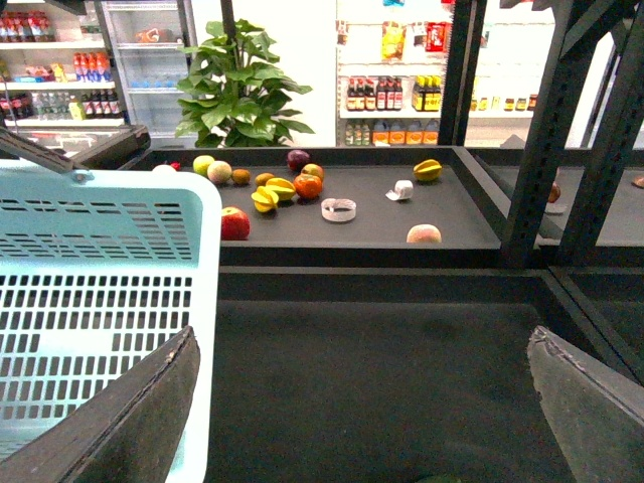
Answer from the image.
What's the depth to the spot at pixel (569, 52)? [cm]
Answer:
approx. 60.6 centimetres
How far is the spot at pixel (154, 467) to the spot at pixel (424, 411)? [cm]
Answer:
approx. 58.8 centimetres
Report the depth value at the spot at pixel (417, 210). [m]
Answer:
approx. 1.170 metres
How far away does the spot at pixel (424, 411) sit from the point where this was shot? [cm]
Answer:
approx. 59.9 centimetres
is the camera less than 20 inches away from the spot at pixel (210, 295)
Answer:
yes
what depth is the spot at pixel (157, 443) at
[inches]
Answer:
approx. 3.1 inches
